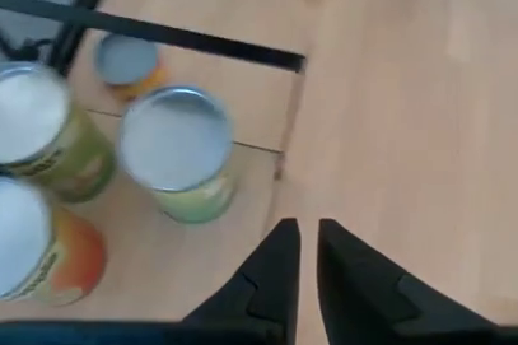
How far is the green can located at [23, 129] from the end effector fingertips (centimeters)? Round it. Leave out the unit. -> 21
